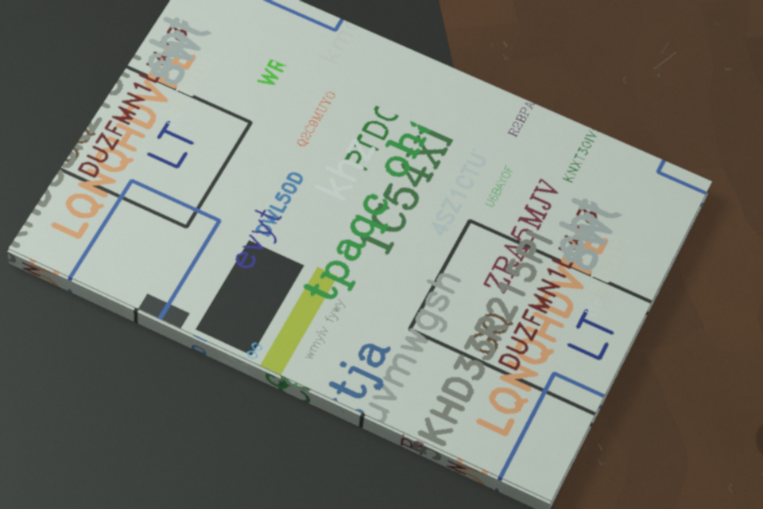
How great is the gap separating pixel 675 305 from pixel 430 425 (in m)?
0.120

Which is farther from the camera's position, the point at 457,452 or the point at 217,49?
the point at 217,49

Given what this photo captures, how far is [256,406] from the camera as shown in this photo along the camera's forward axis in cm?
107.2

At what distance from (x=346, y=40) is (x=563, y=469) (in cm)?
21.4

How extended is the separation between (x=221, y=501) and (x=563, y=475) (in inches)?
5.21

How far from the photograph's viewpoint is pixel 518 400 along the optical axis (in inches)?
42.06

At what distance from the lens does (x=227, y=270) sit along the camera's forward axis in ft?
3.574

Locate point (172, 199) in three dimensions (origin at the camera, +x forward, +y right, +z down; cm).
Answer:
(110.4, -8.5, -2.2)

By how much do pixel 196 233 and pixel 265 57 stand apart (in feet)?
0.294

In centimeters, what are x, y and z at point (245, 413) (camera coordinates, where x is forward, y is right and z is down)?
(107.1, -5.3, 6.2)

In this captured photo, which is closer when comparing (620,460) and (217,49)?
(620,460)

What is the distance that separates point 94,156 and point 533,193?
0.590 feet

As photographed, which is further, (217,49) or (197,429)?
(217,49)

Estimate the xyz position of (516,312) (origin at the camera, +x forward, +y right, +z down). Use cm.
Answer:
(108.8, 5.4, 2.3)

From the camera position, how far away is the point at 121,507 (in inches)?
41.24

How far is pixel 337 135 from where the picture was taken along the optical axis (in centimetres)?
112.4

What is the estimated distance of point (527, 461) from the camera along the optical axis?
105.5cm

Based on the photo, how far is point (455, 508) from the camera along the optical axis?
1056 millimetres

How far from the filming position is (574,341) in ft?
3.553

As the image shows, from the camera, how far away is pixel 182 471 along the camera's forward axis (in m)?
1.057

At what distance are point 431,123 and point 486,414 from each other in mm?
135
